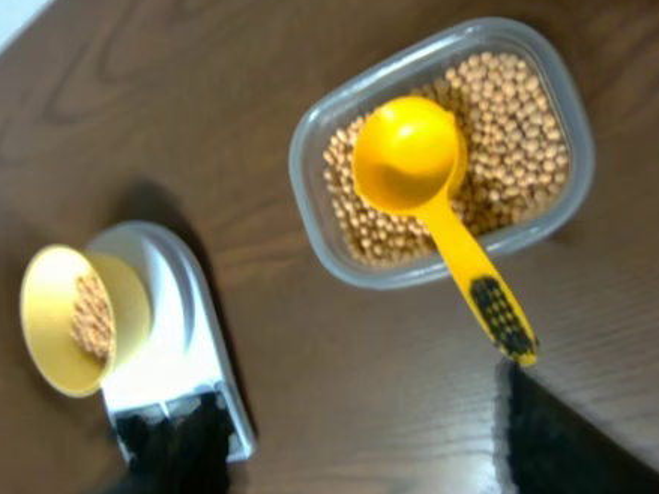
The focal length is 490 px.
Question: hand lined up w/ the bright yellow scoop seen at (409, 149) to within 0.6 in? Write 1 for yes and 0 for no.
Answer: 0

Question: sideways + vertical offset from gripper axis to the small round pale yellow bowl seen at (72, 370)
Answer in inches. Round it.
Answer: left 9 in, down 8 in

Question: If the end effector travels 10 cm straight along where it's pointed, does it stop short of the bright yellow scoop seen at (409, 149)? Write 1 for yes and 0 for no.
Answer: 1

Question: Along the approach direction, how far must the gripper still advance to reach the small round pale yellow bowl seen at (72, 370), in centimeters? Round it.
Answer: around 26 cm

